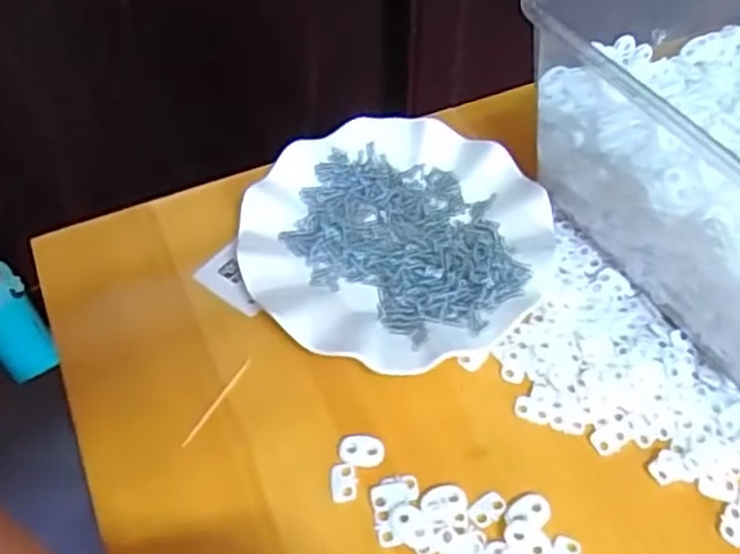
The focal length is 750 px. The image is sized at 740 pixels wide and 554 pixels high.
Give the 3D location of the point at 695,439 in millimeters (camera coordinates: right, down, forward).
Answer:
(166, 83, 383)

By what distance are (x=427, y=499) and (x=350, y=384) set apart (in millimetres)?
75

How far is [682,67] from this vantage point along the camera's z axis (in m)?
0.476

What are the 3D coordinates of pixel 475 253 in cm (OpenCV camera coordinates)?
(6.2, -1.4, 44.4)

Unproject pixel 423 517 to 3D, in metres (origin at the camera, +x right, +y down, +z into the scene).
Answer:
(0.025, 0.113, 0.361)

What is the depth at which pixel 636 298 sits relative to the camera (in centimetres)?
43.2

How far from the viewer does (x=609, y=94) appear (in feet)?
1.333

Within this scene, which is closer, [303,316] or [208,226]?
[303,316]

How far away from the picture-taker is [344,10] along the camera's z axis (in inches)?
29.67

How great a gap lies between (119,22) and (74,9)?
0.040 m

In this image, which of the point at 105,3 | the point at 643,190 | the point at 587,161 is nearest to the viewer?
the point at 643,190

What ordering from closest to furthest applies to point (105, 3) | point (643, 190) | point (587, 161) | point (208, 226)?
1. point (643, 190)
2. point (587, 161)
3. point (208, 226)
4. point (105, 3)

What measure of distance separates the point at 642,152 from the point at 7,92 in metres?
0.630

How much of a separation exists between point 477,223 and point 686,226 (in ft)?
0.436

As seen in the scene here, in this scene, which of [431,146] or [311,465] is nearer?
[311,465]

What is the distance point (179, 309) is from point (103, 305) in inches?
1.73

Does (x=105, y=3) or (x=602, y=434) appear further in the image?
(x=105, y=3)

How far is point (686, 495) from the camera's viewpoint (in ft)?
1.210

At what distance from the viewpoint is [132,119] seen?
801 mm

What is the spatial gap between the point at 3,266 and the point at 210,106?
286 mm

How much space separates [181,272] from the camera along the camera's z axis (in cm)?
45.6

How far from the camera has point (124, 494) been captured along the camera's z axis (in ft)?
1.220

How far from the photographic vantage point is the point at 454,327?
412mm
